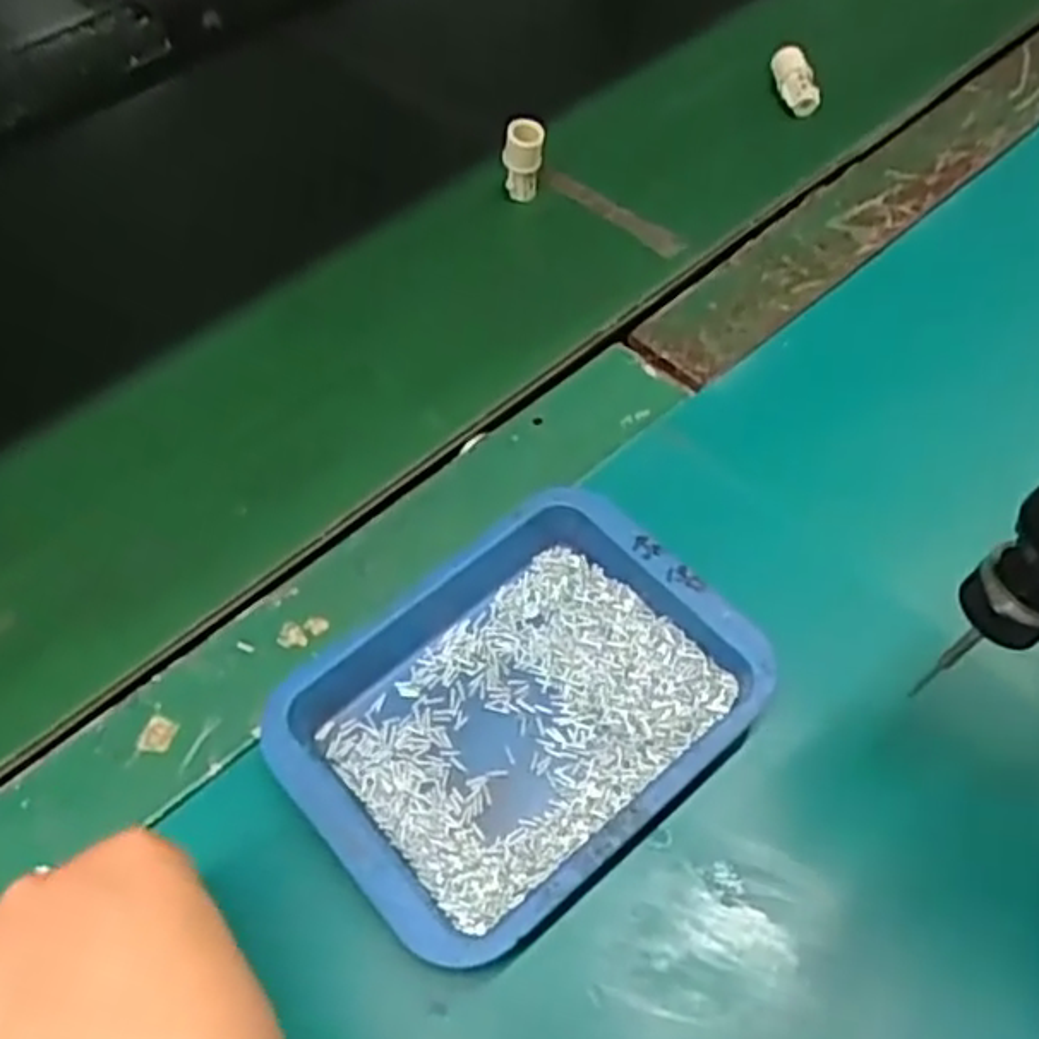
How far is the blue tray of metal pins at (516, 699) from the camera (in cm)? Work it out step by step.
Opposite edges: (344, 867), (688, 569)
Real size ≈ 16.4 cm
Apparent size = √((688 − 344)² + (867 − 569)²) = 455 px
Focal length ≈ 1020 px
Depth = focal length × real size / apparent size = 1020 × 16.4 / 455 = 36.8 cm
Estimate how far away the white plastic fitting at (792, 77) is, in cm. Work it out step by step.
Opposite edges: (783, 45), (807, 117)
Real size ≈ 4.4 cm
Apparent size = √((807 − 783)² + (117 − 45)²) = 76 px
Depth = focal length × real size / apparent size = 1020 × 4.4 / 76 = 59.1 cm
